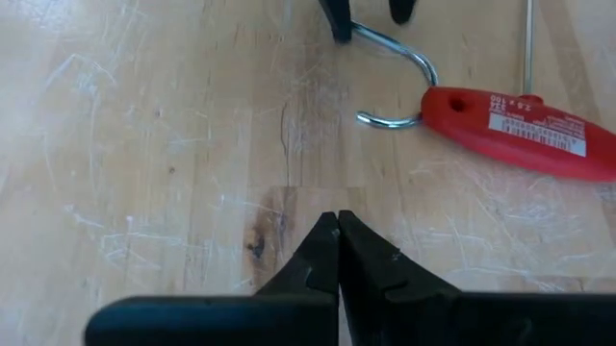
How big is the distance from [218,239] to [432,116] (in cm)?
8.9

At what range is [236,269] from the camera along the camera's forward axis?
107 mm

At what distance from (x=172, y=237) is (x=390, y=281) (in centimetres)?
8.0

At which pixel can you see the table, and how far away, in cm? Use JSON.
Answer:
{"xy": [145, 144], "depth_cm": 12.1}

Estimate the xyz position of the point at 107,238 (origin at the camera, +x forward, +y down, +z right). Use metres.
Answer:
(0.109, 0.023, -0.071)

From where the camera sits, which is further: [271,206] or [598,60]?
[598,60]

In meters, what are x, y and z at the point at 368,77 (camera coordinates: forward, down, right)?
(0.132, -0.040, 0.025)

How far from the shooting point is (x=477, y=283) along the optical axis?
10.6 cm

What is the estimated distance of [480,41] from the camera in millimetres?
138

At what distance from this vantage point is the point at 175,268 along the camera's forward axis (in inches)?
4.20

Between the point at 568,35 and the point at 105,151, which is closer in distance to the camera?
the point at 105,151

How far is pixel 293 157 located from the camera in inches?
4.72

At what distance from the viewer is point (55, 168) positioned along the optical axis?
11.7 centimetres

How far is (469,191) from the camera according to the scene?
11.7 centimetres

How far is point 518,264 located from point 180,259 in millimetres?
118

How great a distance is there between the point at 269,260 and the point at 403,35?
112mm

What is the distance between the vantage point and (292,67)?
133 millimetres
